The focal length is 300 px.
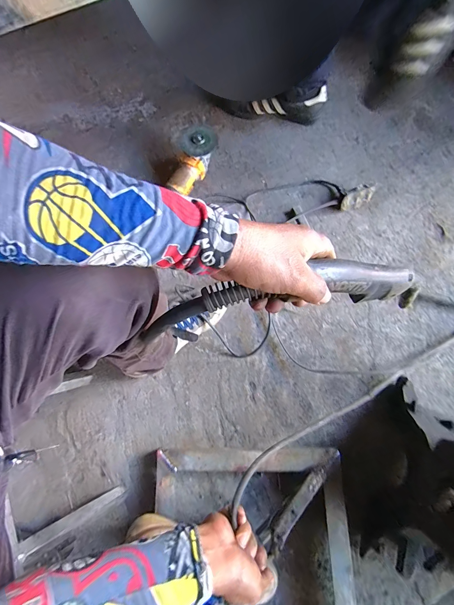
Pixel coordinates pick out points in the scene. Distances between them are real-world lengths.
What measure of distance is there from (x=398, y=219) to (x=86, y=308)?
0.838 meters

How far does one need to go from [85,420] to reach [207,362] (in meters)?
0.299

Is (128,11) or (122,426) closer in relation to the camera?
(122,426)

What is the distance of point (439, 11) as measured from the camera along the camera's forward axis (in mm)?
497

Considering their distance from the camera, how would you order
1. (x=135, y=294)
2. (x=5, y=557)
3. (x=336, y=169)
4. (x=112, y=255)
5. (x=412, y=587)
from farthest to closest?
(x=336, y=169)
(x=412, y=587)
(x=5, y=557)
(x=135, y=294)
(x=112, y=255)

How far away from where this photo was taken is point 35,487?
63.3 centimetres

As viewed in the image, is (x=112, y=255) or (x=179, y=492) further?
(x=179, y=492)

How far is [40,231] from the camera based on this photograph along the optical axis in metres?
0.188

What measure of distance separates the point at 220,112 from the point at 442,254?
0.749m

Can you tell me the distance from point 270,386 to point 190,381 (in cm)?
18.6

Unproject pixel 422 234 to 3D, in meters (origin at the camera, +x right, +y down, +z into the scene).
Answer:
(0.520, -0.180, 0.797)

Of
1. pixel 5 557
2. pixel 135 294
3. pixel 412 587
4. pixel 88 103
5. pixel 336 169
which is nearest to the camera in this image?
pixel 135 294

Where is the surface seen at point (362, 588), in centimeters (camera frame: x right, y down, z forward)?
(26.0, 55.1, 57.6)

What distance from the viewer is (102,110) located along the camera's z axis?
94.2 cm

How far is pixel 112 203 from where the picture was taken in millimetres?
200

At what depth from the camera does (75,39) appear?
3.395 feet

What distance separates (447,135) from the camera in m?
0.885

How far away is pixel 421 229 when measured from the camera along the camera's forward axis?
0.801 metres

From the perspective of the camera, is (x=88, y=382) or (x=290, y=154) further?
(x=290, y=154)

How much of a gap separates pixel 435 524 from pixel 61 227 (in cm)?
68.9

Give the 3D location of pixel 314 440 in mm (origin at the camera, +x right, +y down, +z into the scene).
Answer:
(193, 304, 660)

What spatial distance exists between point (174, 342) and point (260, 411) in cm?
25.7

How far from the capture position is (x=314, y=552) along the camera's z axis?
1.978 ft
